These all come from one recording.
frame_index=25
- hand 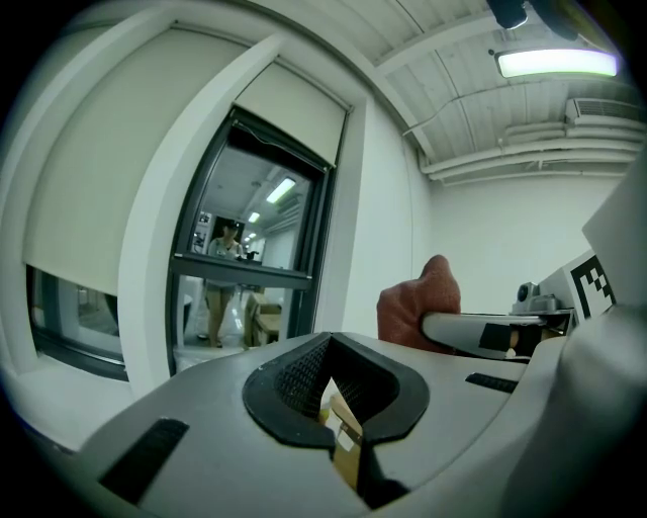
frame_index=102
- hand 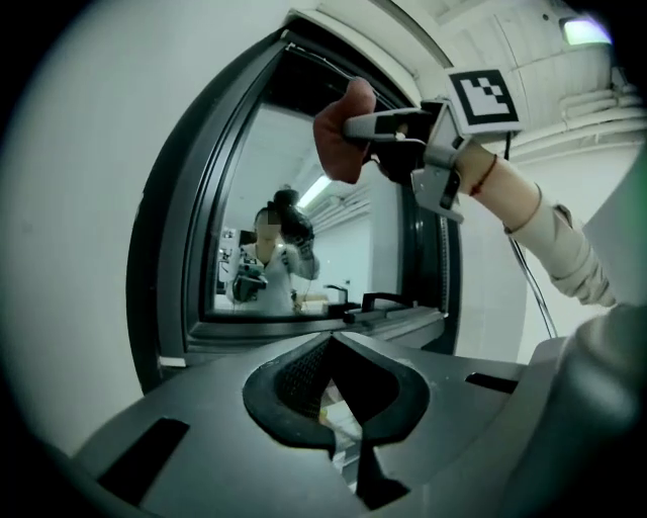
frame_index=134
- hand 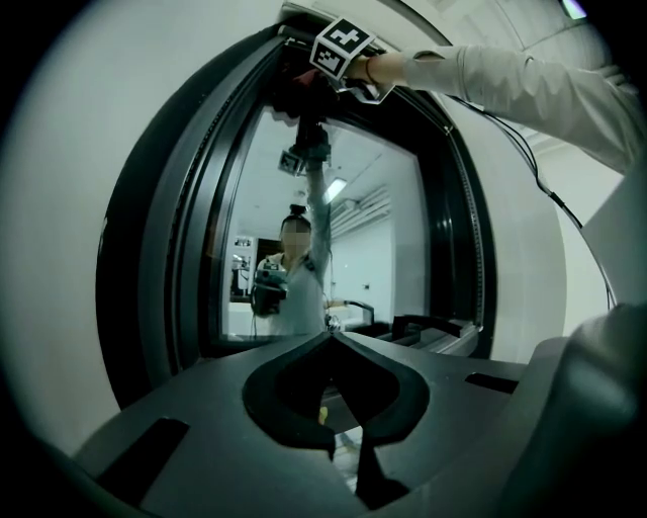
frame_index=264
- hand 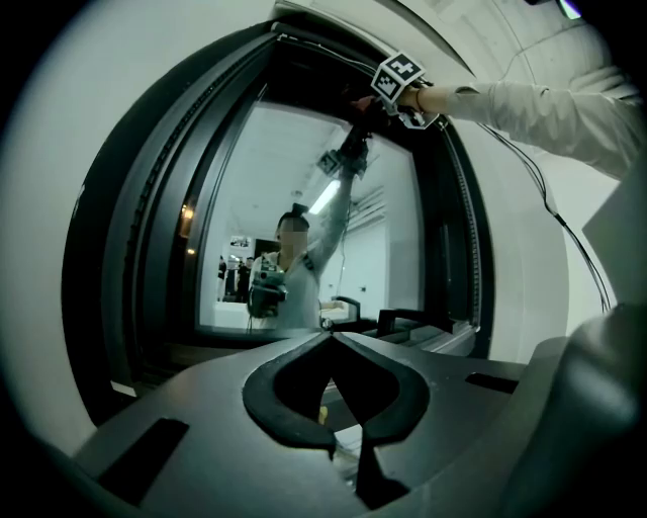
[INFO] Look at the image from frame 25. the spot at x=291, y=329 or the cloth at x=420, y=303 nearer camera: The cloth at x=420, y=303.
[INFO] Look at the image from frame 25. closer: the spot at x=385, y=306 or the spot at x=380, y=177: The spot at x=385, y=306.
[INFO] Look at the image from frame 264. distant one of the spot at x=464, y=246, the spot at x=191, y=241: The spot at x=464, y=246.
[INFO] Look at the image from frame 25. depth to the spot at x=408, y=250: 117.8 cm.
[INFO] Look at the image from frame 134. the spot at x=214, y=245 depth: 22.0 cm.
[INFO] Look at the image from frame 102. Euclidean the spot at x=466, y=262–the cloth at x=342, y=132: 58.2 cm.
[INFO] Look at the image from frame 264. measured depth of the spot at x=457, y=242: 38.6 cm.
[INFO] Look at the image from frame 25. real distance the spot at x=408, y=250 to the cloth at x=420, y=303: 120.9 cm.
